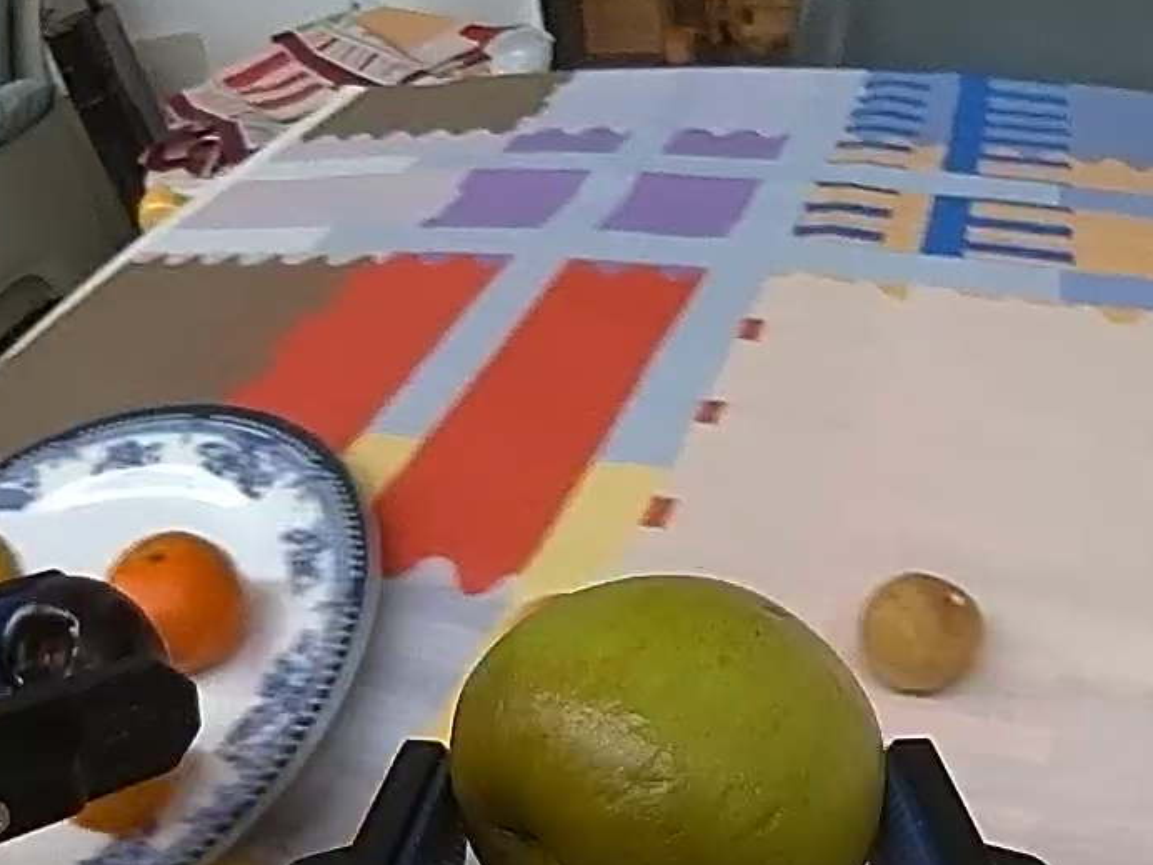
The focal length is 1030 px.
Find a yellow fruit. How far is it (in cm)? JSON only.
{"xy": [922, 630], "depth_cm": 22.5}
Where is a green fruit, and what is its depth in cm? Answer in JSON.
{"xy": [663, 750], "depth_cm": 9.3}
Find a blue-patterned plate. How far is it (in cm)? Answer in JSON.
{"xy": [247, 479], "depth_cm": 31.4}
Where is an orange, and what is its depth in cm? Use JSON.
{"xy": [182, 585], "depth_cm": 24.7}
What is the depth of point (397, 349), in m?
0.38
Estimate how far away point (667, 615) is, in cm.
10.5
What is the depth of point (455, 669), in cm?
25.7
